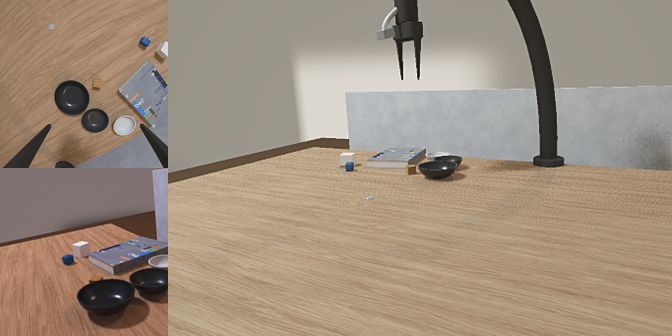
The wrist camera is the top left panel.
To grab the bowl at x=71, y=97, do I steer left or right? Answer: Left.
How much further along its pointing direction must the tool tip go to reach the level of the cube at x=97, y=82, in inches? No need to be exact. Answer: 9 inches.
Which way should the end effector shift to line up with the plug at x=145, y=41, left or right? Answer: Right.
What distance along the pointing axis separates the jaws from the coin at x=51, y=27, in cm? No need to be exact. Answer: 26 centimeters.
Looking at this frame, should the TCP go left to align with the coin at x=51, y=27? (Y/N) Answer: Y.
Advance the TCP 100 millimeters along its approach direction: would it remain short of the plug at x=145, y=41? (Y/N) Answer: Y.
